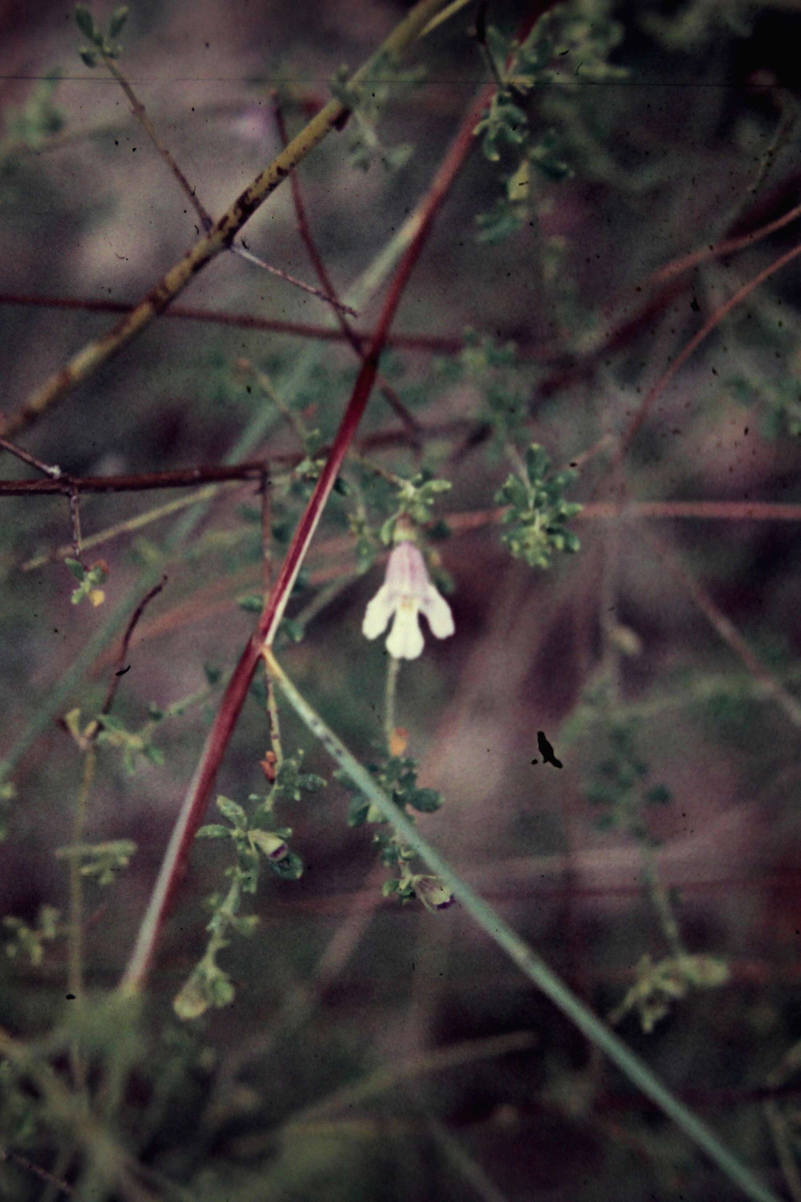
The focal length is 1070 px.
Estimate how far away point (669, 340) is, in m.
0.127
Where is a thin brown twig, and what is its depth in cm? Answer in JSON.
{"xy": [286, 580], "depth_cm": 8.0}
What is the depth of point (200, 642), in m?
0.141
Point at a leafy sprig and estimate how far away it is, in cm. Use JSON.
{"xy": [243, 879], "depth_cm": 7.8}
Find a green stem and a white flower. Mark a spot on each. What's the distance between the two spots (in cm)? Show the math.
Green stem: pixel (661, 902), depth ≈ 10.4 cm
White flower: pixel (407, 605), depth ≈ 8.9 cm
Offset in the image plane ≈ 3.8 cm
Depth offset = 10.4 - 8.9 = 1.5 cm
Total distance = sqrt(offset in the image plane^2 + depth offset^2) = sqrt(3.8^2 + 1.5^2) = 4.1 cm
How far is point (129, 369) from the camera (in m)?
0.137
